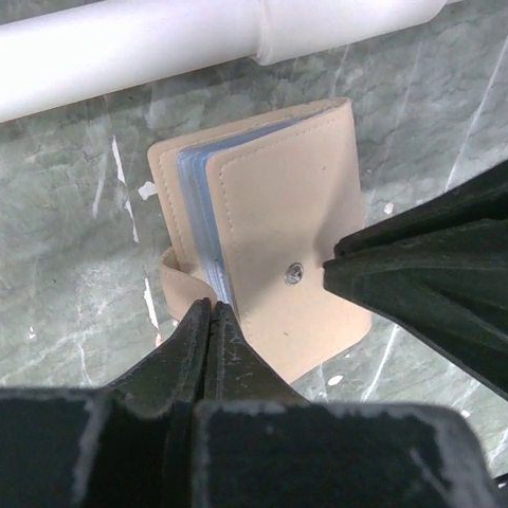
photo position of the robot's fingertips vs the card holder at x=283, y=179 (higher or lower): Lower.
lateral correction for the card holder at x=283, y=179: Right.
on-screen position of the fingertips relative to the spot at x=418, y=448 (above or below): Above.
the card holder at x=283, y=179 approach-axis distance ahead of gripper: 38 mm.
